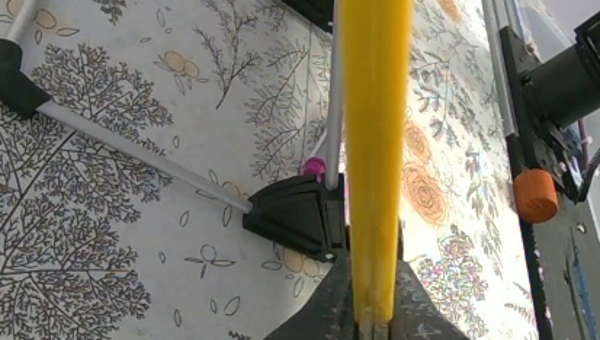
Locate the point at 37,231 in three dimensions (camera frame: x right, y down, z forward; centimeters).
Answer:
(-7.5, 1.8, 19.1)

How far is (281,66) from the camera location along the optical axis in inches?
12.69

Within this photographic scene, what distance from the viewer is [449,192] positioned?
15.09 inches

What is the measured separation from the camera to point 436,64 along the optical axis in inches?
18.46

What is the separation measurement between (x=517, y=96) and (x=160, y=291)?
1.389 feet

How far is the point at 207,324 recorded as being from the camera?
0.705 feet

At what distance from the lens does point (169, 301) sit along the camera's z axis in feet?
0.687

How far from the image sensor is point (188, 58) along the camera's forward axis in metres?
0.276

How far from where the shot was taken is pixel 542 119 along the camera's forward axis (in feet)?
1.763

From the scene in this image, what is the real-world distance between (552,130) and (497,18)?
164 mm

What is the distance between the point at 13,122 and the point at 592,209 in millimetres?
509

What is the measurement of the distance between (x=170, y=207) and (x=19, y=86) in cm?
6.1

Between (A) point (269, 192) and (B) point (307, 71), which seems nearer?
(A) point (269, 192)

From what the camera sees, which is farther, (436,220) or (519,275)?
(519,275)

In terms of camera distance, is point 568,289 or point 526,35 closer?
point 568,289

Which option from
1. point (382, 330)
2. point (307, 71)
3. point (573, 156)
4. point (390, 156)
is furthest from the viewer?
point (573, 156)

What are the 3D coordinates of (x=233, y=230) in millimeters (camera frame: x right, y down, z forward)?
(-25, 23, 244)

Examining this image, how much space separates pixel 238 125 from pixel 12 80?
9.5cm

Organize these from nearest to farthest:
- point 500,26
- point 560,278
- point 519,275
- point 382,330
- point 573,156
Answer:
point 382,330 → point 519,275 → point 560,278 → point 573,156 → point 500,26

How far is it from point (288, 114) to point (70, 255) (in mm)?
138

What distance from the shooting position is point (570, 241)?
18.95 inches

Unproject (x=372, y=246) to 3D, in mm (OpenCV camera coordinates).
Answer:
(10, 10, 82)

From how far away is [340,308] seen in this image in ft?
0.347
